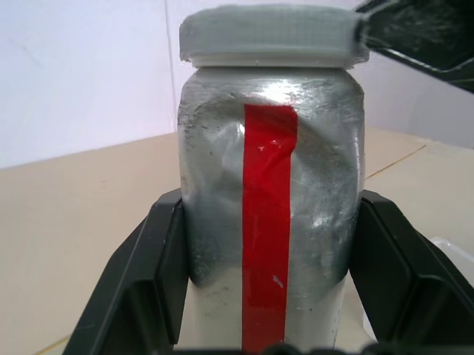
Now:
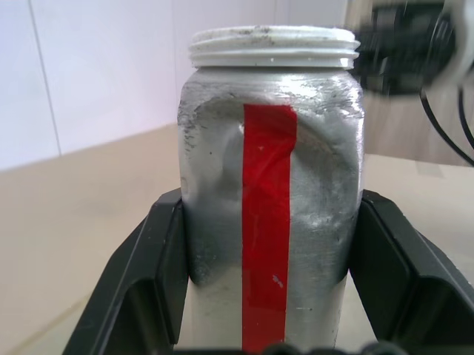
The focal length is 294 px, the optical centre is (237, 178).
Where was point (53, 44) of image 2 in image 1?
hidden
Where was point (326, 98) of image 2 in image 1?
moved
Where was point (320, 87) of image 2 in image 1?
moved
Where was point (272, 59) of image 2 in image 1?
moved
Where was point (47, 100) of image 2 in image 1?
hidden
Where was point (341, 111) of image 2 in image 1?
moved
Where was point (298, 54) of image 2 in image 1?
moved
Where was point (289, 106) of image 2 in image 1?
moved
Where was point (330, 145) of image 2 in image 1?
moved
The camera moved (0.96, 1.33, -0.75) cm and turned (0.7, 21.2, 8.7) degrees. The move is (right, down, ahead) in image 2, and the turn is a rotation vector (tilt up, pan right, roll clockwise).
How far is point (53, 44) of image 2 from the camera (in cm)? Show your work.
In image 1: hidden, so can't triangulate
Depth: about 50.9 cm
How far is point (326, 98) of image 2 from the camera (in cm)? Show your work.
In image 1: it moved, so can't triangulate
Depth: about 6.4 cm
